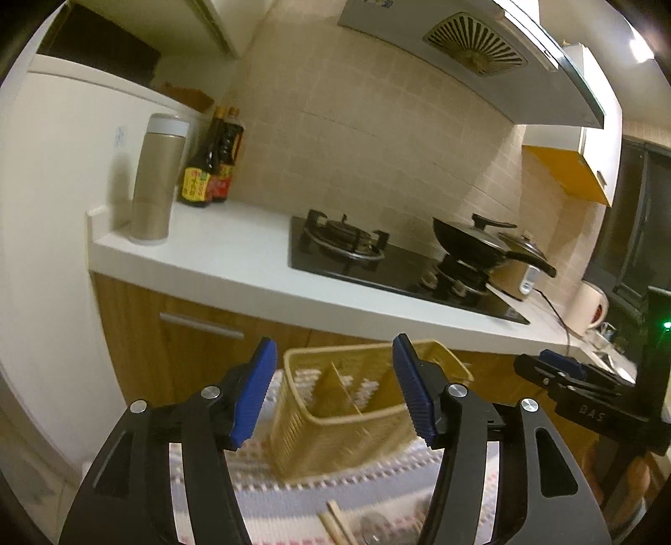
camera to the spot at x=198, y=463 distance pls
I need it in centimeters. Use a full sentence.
The z-distance from the camera to the spot at x=198, y=463 is 4.7 cm.
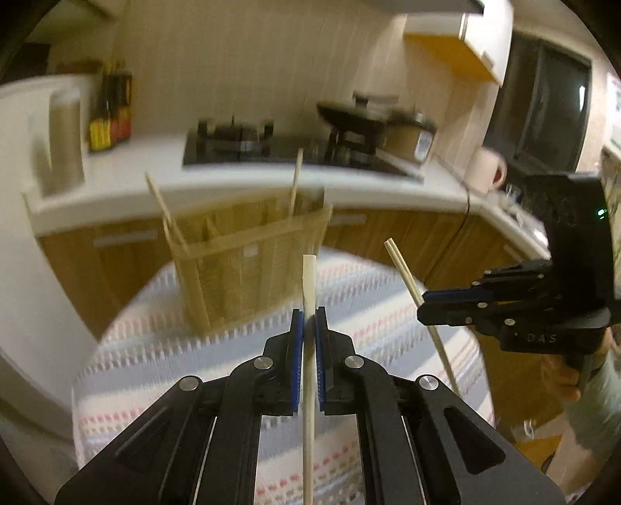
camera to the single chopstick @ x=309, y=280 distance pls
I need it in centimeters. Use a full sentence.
The z-distance from the camera to the single chopstick @ x=309, y=280 is 13.3 cm.
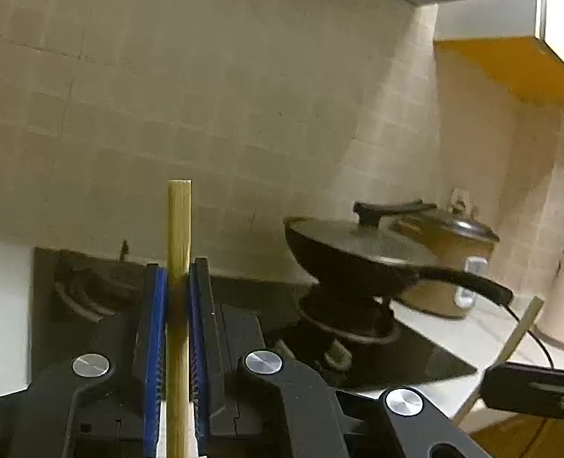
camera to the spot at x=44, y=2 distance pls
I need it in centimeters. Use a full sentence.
The z-distance from the camera to the spot at x=44, y=2 is 67.3 cm.
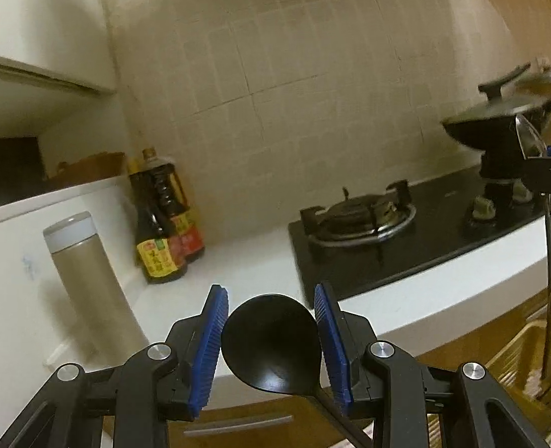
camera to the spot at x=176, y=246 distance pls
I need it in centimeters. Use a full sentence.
The z-distance from the camera to the spot at x=176, y=246 is 63.4 cm.
